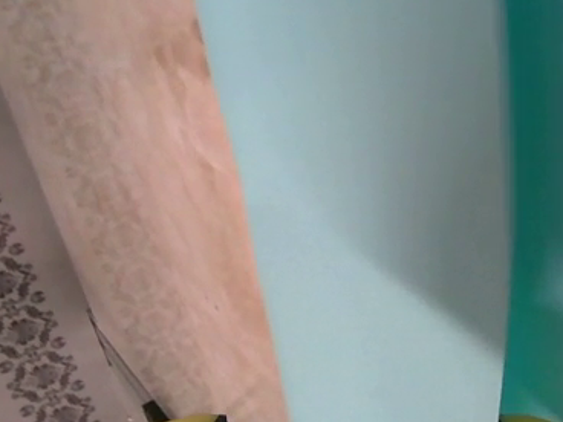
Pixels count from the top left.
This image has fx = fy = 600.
Depth order question: does the spot at 276,182 come after the spot at 40,256 going away from the camera? Reply YES or NO. Answer: NO
Which is nearer to the camera, would you say: the spot at 300,205 or the spot at 540,239? Answer: The spot at 540,239
closest to cam between the spot at 516,136 and the spot at 421,213? Answer: The spot at 516,136
Determine whether the spot at 97,175 is located at a distance greater than 66 centimeters from the camera. Reply YES or NO. Answer: NO
